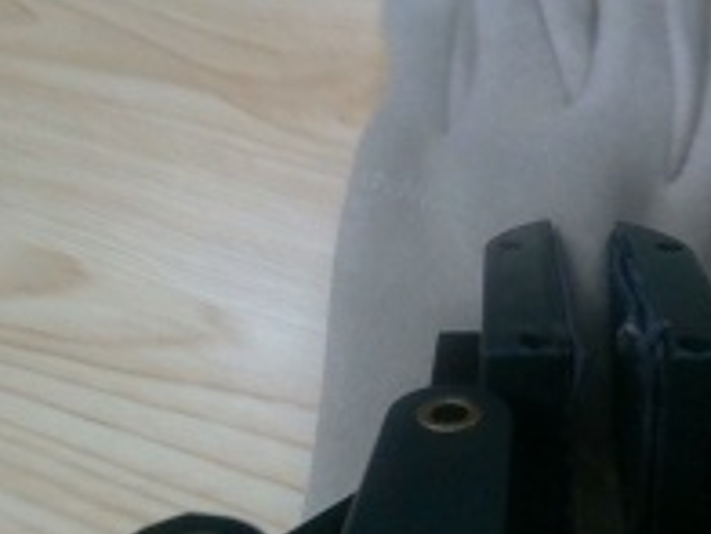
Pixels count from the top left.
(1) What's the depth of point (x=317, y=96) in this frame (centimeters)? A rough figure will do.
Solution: 18 cm
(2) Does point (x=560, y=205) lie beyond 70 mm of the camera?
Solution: yes
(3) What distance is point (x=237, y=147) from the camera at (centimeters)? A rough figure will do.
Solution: 18 cm
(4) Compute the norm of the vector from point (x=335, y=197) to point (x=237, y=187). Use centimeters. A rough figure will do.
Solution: 2 cm
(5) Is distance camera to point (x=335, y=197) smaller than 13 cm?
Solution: no
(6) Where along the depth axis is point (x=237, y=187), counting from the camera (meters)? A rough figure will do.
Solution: 0.17 m
